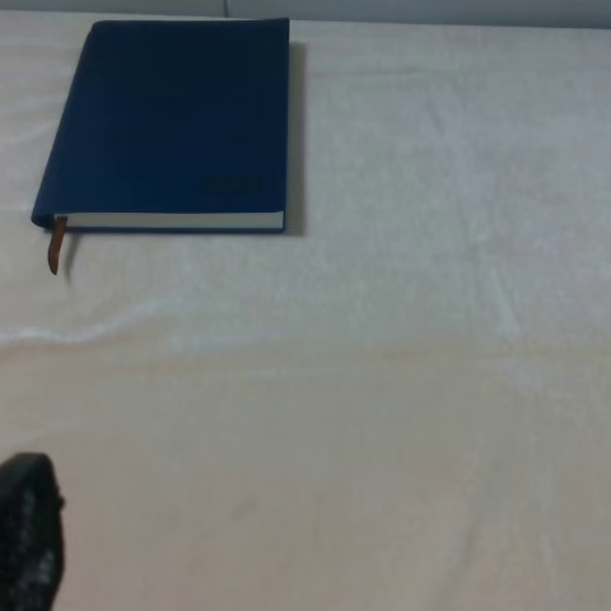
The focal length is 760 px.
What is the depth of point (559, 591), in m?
0.358
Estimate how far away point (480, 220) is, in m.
0.506
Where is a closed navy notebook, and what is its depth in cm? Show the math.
Pixel: (169, 120)
Endpoints: (53, 148), (288, 144)
Size in pixels = √((288 − 53)² + (148 − 144)²) = 235 px
Physical size ≈ 15.6 cm
Depth = focal length × physical size ÷ size in pixels = 760 × 15.6 ÷ 235 = 50.5 cm
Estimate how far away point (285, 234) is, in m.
0.495
